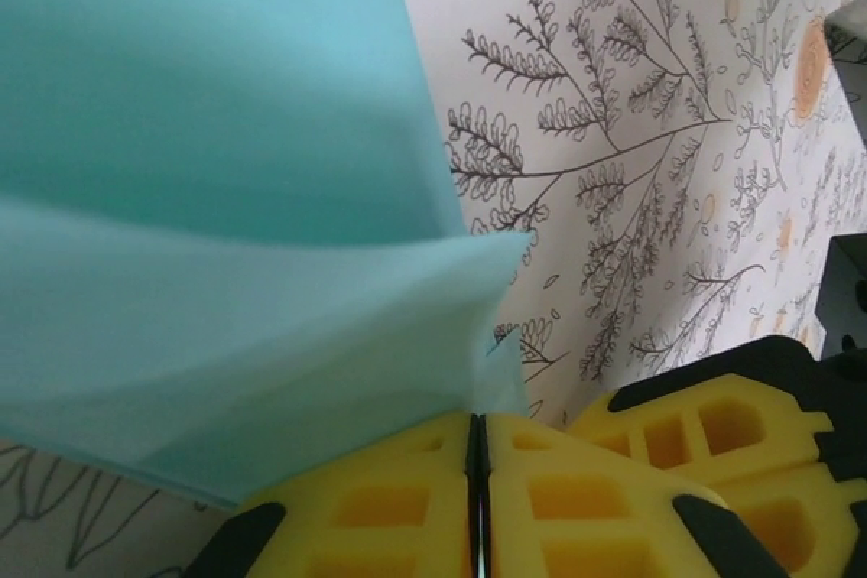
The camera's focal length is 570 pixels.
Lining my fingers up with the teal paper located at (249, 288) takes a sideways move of 0.026 meters left.
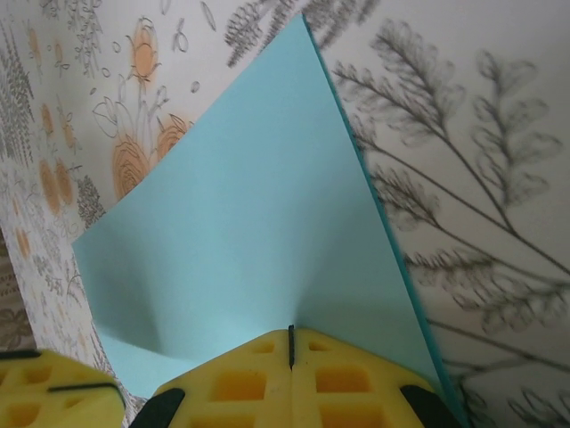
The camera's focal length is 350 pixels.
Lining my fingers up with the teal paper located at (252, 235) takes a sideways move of 0.011 meters left.
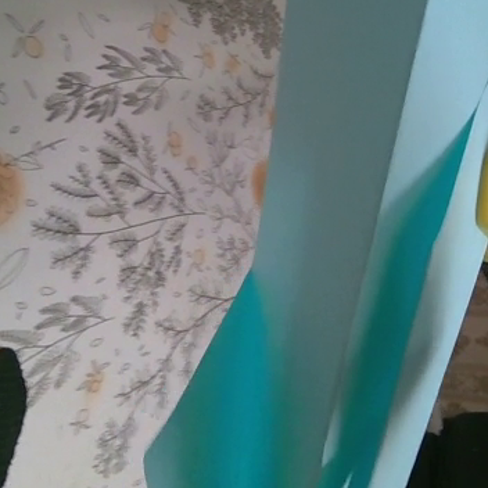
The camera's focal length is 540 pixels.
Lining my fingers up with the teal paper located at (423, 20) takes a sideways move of 0.023 meters right.
